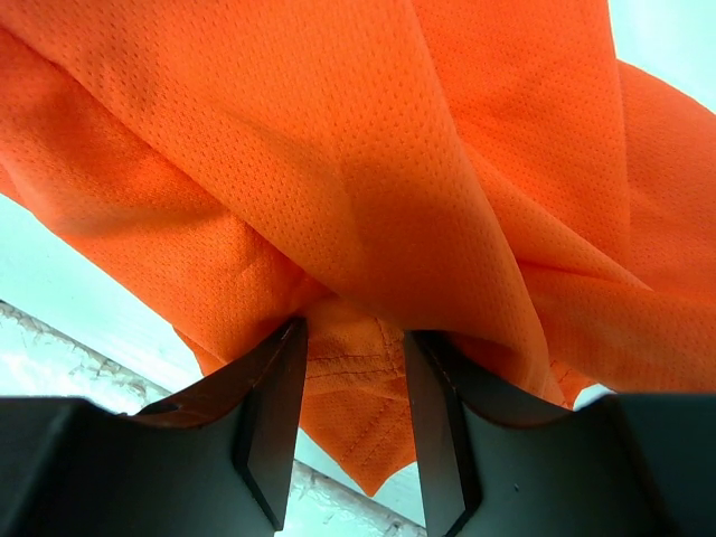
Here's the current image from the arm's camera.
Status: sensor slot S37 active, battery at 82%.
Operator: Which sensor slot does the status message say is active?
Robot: Slot S37
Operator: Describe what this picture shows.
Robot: A dark two-fingered gripper is over a rumpled piece of orange mesh cloth, with a pale surface behind it.
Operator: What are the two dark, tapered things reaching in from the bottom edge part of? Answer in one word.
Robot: Gripper
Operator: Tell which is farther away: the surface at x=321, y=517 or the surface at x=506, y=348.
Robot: surface at x=321, y=517
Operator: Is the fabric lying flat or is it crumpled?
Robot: It is crumpled, with several loose folds.
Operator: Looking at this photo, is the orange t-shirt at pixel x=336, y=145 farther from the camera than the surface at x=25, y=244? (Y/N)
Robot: N
